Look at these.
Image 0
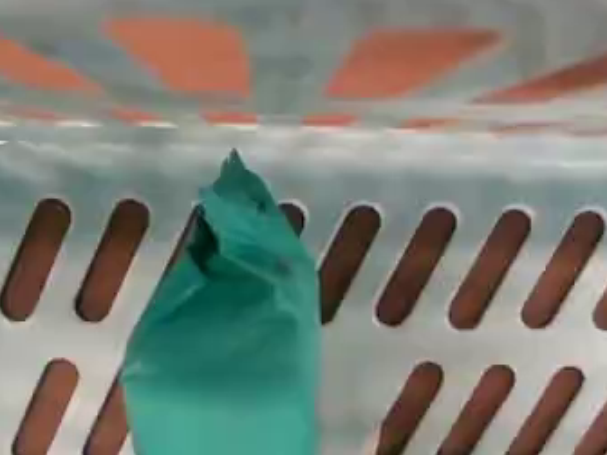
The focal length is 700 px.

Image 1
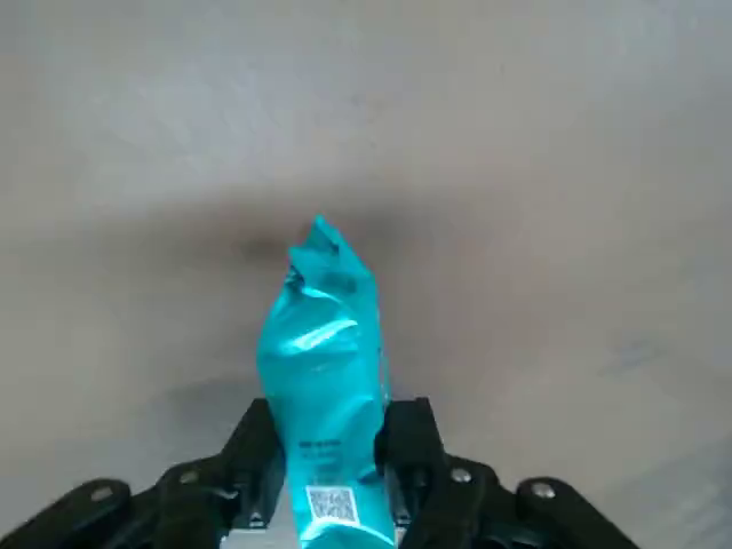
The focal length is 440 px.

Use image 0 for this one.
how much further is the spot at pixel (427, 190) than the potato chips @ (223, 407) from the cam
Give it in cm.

about 9.2 cm

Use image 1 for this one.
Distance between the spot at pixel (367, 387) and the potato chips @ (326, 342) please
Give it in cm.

about 1.6 cm

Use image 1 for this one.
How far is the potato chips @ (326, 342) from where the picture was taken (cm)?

about 11.2 cm

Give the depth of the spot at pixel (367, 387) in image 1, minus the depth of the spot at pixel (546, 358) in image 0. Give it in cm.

-9.5 cm

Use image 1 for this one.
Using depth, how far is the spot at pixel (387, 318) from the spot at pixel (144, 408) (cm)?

about 10.7 cm

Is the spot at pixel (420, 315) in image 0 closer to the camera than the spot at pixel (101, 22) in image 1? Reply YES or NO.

NO

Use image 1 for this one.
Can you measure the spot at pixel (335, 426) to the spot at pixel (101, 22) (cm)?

about 15.3 cm

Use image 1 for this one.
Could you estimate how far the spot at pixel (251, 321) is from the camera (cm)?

about 18.1 cm

